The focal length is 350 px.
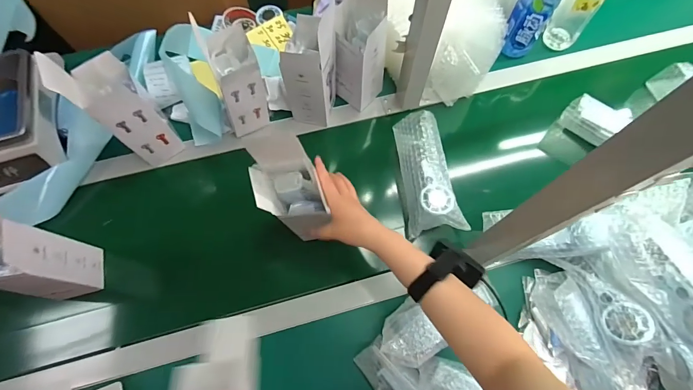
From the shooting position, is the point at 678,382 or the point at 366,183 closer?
the point at 678,382

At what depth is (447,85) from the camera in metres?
0.679

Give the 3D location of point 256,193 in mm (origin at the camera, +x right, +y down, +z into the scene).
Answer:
(-118, -2, 458)

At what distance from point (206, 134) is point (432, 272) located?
1.594ft

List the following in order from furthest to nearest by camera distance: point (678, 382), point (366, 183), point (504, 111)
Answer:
1. point (366, 183)
2. point (504, 111)
3. point (678, 382)

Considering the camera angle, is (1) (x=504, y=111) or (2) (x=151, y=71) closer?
(2) (x=151, y=71)

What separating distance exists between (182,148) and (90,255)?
238 mm

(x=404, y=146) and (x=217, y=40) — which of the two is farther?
(x=404, y=146)

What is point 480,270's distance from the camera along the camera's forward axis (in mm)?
439

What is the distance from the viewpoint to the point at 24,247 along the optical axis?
454 millimetres

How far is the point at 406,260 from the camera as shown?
1.417 feet

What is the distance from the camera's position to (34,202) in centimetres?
60.5

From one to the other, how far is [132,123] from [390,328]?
1.681 feet

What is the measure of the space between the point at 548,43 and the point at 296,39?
23.00 inches

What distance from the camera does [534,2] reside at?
2.145 ft

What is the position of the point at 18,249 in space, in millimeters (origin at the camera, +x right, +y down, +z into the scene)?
(-419, 69, 445)

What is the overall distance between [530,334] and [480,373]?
0.236 meters

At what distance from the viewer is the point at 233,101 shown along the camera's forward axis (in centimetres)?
57.8

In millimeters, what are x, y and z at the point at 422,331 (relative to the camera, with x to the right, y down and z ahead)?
(108, 195, 498)

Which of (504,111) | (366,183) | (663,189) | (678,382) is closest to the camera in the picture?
(678,382)

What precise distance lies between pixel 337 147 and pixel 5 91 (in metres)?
0.602

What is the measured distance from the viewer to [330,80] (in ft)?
2.064

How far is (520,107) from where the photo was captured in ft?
3.015
